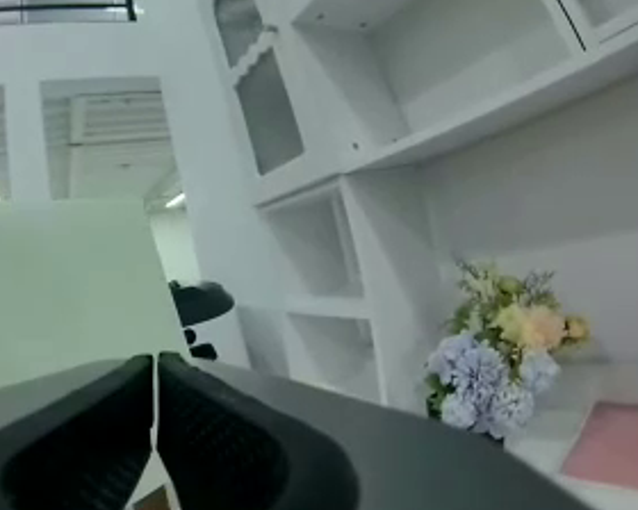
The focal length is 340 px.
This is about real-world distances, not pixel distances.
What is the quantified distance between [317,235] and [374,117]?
1.089 ft

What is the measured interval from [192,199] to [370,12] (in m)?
1.386

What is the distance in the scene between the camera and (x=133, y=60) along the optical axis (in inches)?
65.34

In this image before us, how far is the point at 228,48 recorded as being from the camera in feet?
2.440

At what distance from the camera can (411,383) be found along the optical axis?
0.705 m

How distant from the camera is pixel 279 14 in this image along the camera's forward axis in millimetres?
591

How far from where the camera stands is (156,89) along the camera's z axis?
1.893 metres

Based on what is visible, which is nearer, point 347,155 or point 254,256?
point 347,155

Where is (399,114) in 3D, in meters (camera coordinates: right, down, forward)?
(0.192, -0.295, 0.765)

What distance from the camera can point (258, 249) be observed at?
52.12 inches

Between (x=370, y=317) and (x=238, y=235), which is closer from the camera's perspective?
(x=370, y=317)

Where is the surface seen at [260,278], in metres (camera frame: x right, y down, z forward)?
(-0.218, 0.095, 1.357)

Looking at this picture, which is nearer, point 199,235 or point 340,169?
point 340,169

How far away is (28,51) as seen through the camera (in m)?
1.222

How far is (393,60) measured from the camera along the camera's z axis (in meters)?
0.736

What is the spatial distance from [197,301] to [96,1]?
232.1 centimetres

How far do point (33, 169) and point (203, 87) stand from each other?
1.017 m

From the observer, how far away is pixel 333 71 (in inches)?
25.56

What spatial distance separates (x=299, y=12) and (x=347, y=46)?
0.151 m

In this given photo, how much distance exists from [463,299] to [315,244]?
35.8 cm

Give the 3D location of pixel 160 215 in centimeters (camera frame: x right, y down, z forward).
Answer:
(-282.8, -67.7, 582.7)

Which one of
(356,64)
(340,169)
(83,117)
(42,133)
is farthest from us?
(83,117)

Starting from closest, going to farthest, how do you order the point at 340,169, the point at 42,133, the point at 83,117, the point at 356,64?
the point at 340,169 → the point at 356,64 → the point at 42,133 → the point at 83,117
